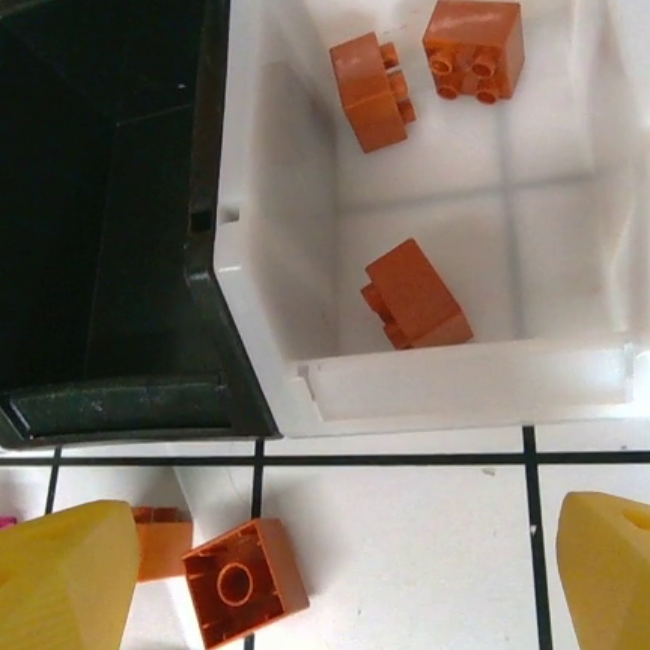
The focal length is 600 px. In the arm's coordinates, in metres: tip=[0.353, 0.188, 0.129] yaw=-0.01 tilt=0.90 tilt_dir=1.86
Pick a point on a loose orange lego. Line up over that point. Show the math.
Loose orange lego: at (244, 583)
Where the gripper would land: (465, 538)
Error right in the image ≈ -0.071 m
Error up in the image ≈ -0.013 m
Image right, in the arm's axes = (cos(yaw), sin(yaw)) = (cos(-0.01), sin(-0.01)) = (1.000, -0.010)
Image up, in the arm's axes = (-sin(yaw), cos(yaw)) = (0.010, 1.000)
Move = error right * image right + error up * image up = -0.071 * (1.000, -0.010) + (-0.013) * (0.010, 1.000) = (-0.071, -0.012) m
Target = tip + move = (0.353, 0.188) + (-0.071, -0.012) = (0.282, 0.176) m
Distance to move = sqrt((-0.071)^2 + (-0.012)^2) = 0.072 m
Lined up to begin with (within 0.02 m)? 0.072 >= 0.02, so no
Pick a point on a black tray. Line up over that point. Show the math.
Black tray: at (91, 214)
Where the gripper would land: (465, 538)
Error right in the image ≈ -0.153 m
Error up in the image ≈ 0.141 m
Image right, in the arm's axes = (cos(yaw), sin(yaw)) = (cos(-0.01), sin(-0.01)) = (1.000, -0.010)
Image up, in the arm's axes = (-sin(yaw), cos(yaw)) = (0.010, 1.000)
Move = error right * image right + error up * image up = -0.153 * (1.000, -0.010) + 0.141 * (0.010, 1.000) = (-0.152, 0.143) m
Target = tip + move = (0.353, 0.188) + (-0.152, 0.143) = (0.201, 0.331) m
Distance to move = sqrt((-0.152)^2 + 0.143^2) = 0.209 m
Lined up to begin with (within 0.02 m)? 0.209 >= 0.02, so no
